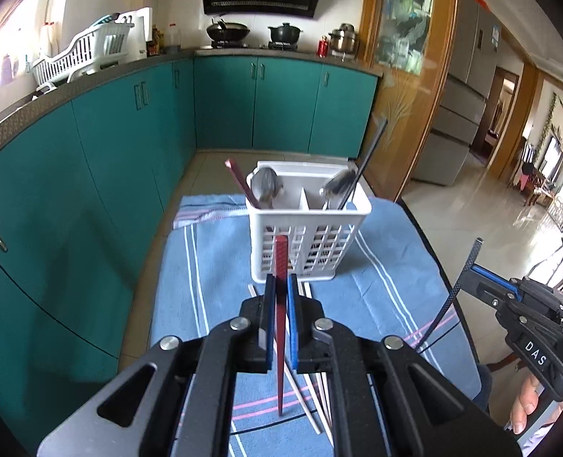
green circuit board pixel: Can't see any green circuit board
distance camera to the spot at (295, 160): 161 cm
pixel of the white caddy: (309, 243)
the spot at (119, 173) distance from viewpoint: 58 cm
